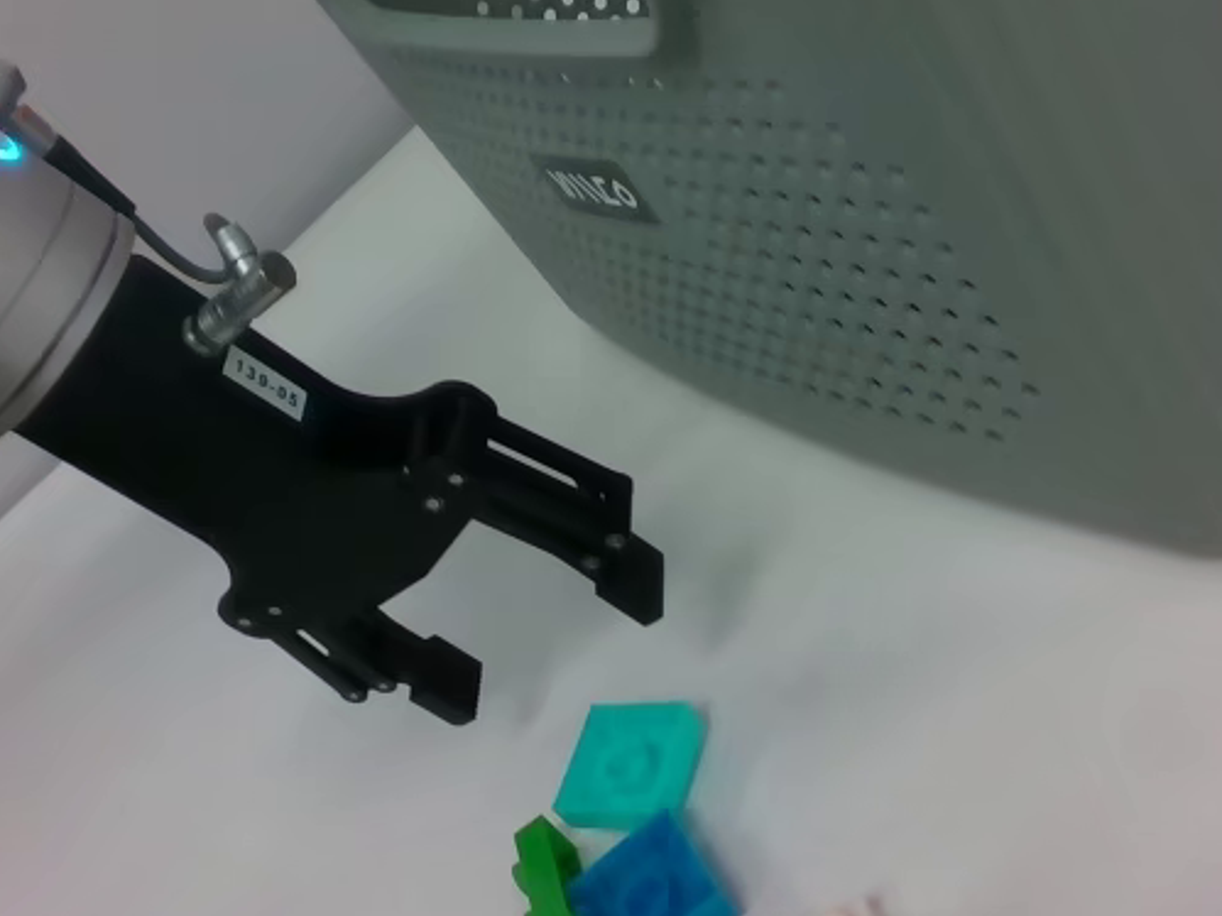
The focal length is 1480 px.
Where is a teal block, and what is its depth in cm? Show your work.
Pixel: (630, 760)
Endpoints: (613, 830), (648, 701)
Span in pixels = sqrt((648 - 613)^2 + (830 - 701)^2) = 134 px
Physical span: about 3.5 cm
Distance = focal length * physical span / span in pixels = 1480 * 3.5 / 134 = 38.7 cm
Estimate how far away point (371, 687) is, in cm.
40.7
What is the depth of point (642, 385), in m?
0.513
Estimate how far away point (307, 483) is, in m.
0.347
